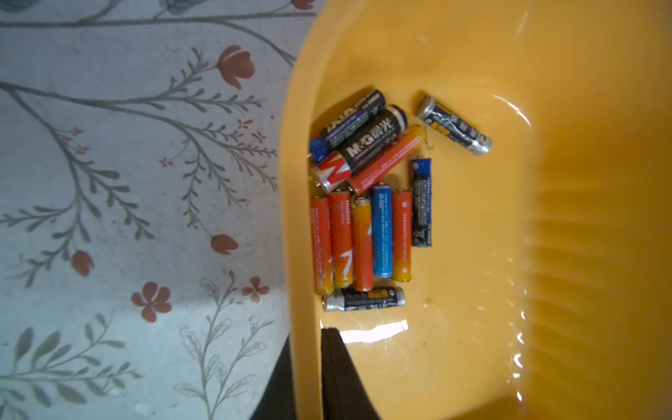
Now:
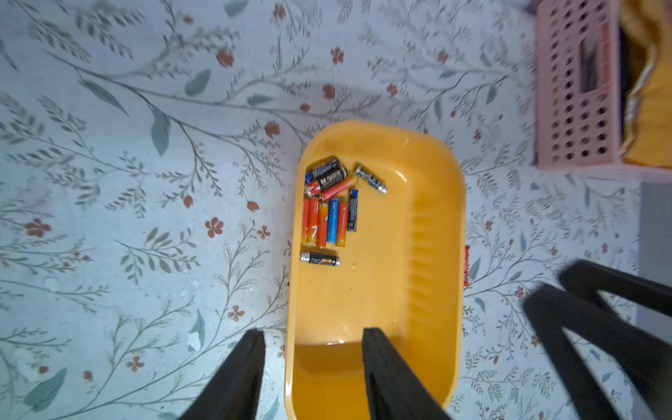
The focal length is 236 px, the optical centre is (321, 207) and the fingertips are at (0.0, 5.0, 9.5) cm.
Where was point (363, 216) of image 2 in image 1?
[440, 210]
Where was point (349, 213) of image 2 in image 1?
[414, 211]
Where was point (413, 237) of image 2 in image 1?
[539, 230]
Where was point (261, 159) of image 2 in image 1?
[222, 140]
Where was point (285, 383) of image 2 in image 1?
out of view
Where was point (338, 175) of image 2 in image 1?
[387, 130]
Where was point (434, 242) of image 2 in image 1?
[598, 244]
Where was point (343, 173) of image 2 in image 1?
[397, 122]
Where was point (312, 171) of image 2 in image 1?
[325, 135]
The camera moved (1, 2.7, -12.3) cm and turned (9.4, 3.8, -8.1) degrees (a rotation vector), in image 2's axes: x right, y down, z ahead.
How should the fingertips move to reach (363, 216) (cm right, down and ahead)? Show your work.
In image 1: (440, 210)
Lens distortion: small
Without the rotation = (440, 210) rotated by (-9.4, -3.8, 8.1) degrees = (419, 264)
Parallax in x = 419 - 363 = 56 px
Pixels from centre = 419 - 321 = 98 px
Depth = (focal length * move right - pixels from centre * move ahead) / parallax = (236 * 1 - 98 * (-12.3)) / 56 = (236 - (-1205.4)) / 56 = 1441.4 / 56 = 25.7 cm
Right of the camera = (x - centre x) * depth / focal length = (363 - 321) * 25.7 / 236 = 4.6 cm
Down from the camera = (y - centre y) * depth / focal length = (216 - 207) * 25.7 / 236 = 1.0 cm
From the fingertips = (right, down, depth) - fingertips = (4.6, 1.0, 25.7) - (0.0, 5.0, 9.5) = (4.6, -4.0, 16.2) cm
Between the fingers? no
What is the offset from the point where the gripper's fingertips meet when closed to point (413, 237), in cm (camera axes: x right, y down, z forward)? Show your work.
In image 1: (539, 230)
Lens distortion: small
Without the rotation = (539, 230) rotated by (-9.4, -3.8, 8.1) degrees = (512, 297)
Parallax in x = 512 - 413 = 99 px
Pixels from centre = 512 - 321 = 191 px
Depth = (focal length * move right - pixels from centre * move ahead) / parallax = (236 * 1 - 191 * (-12.3)) / 99 = (236 - (-2349.3)) / 99 = 2585.3 / 99 = 26.1 cm
Right of the camera: about 10.3 cm
Down from the camera: about 3.1 cm
From the fingertips = (right, down, depth) - fingertips = (10.3, 3.1, 26.1) - (0.0, 5.0, 9.5) = (10.3, -1.9, 16.6) cm
Between the fingers? no
